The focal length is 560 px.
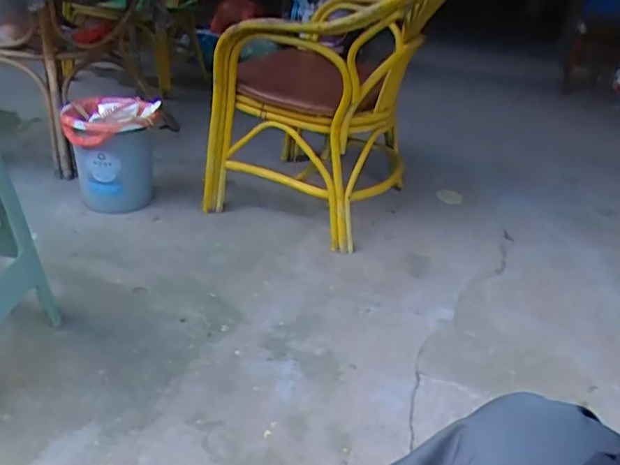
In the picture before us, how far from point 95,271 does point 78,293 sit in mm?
75

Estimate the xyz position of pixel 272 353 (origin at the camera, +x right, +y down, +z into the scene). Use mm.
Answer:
(-78, 253, 1169)

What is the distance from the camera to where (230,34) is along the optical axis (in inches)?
56.76

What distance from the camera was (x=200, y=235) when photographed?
1.739m

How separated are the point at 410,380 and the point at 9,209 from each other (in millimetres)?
839

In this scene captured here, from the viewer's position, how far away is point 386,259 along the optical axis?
160.8 cm

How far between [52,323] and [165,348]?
0.288m

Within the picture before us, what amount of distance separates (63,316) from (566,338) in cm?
113.5

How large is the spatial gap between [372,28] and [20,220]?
88.7cm

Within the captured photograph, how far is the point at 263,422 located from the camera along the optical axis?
0.993m

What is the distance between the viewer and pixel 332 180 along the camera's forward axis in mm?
1633

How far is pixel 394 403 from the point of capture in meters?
1.076

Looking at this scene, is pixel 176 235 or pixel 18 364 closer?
pixel 18 364

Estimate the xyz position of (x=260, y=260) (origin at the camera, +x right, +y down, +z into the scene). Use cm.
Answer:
(-14.0, 7.9, 157.0)

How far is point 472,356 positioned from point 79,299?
924 mm

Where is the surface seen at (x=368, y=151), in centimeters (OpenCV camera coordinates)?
(23.0, -31.5, 218.8)

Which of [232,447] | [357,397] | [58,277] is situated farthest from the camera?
[58,277]

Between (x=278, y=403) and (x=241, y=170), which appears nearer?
(x=278, y=403)

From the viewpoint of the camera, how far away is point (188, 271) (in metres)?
1.470

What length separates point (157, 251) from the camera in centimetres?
157.6

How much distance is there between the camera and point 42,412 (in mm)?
980

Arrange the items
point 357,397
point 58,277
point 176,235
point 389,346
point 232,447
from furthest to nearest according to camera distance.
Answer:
point 176,235 → point 58,277 → point 389,346 → point 357,397 → point 232,447

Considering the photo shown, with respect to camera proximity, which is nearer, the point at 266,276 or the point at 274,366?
the point at 274,366
